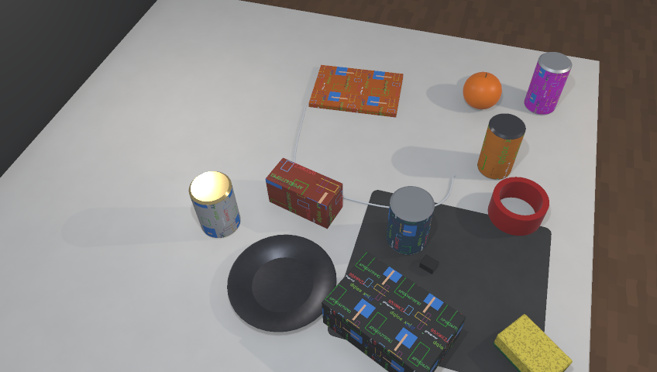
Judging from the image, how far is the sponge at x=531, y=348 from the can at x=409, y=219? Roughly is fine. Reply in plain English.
10in
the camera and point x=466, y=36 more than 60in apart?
Yes.
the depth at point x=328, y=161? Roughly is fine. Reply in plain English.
Looks like 44in.
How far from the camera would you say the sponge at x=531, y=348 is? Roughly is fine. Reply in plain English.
That's 33in.
